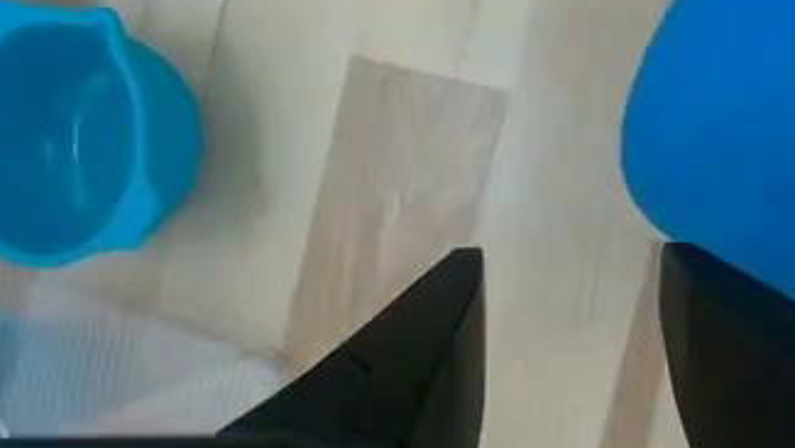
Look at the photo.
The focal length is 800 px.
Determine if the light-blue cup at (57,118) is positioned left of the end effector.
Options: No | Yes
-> Yes
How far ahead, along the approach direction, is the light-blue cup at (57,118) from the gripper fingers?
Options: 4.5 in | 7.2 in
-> 4.5 in
